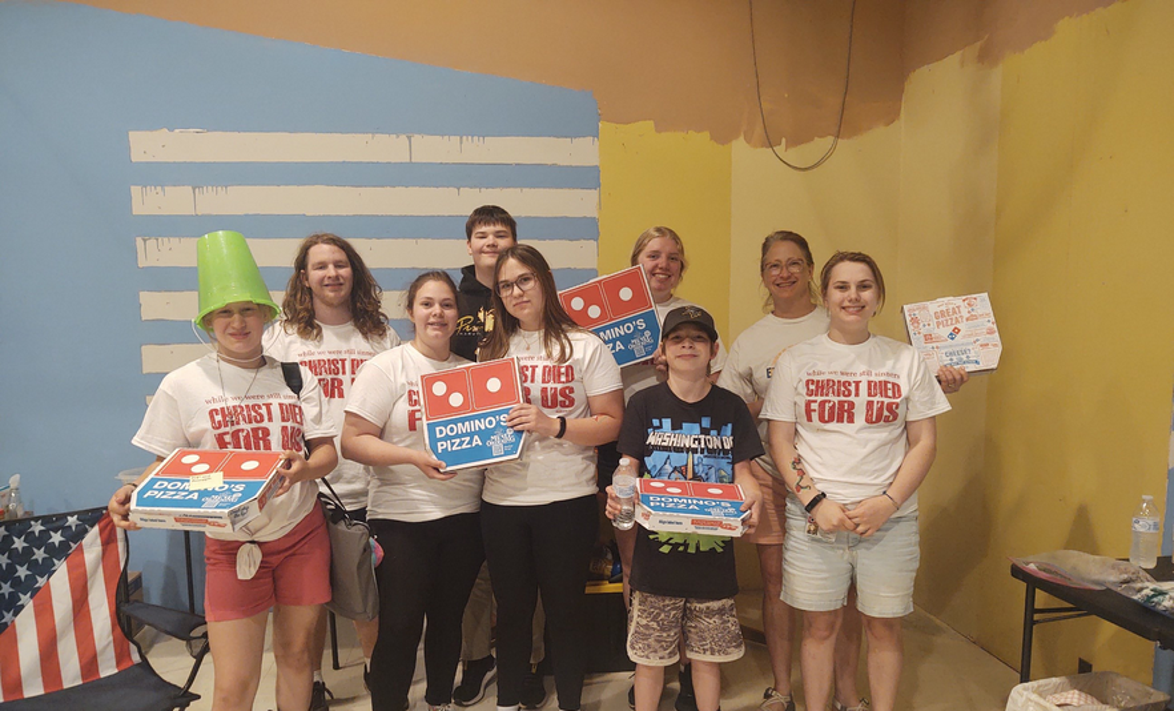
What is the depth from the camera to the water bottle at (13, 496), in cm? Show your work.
Edges: (13, 474), (13, 519)
Actual span across the line of sight: about 21.2 cm
Span in pixels = 519 - 474 = 45 px
Focal length: about 640 px
Distance from the camera = focal length * actual span / span in pixels = 640 * 21.2 / 45 = 301.5 cm
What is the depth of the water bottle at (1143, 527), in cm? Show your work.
Edges: (1148, 494), (1144, 568)
Actual span across the line of sight: about 24.8 cm
Span in pixels = sqrt((1148 - 1144)^2 + (568 - 494)^2) = 74 px
Distance from the camera = focal length * actual span / span in pixels = 640 * 24.8 / 74 = 214.5 cm
